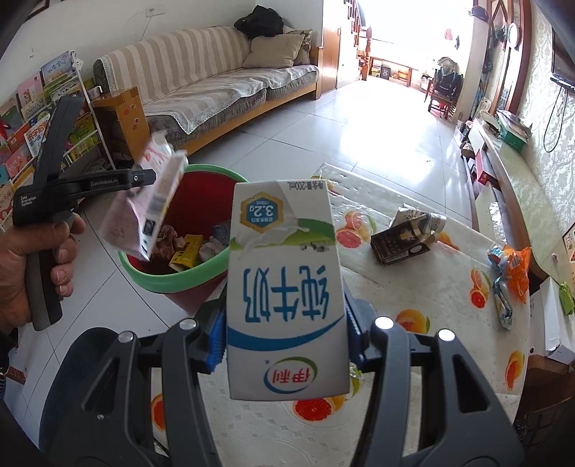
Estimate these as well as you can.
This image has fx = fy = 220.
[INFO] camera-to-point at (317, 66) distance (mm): 1727
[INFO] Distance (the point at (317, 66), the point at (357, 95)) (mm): 783
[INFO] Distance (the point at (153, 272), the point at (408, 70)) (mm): 4976
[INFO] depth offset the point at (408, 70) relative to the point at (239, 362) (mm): 3000
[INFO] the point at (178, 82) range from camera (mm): 1193
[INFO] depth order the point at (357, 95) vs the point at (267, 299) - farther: point at (357, 95)
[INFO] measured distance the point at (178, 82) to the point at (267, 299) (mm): 1708
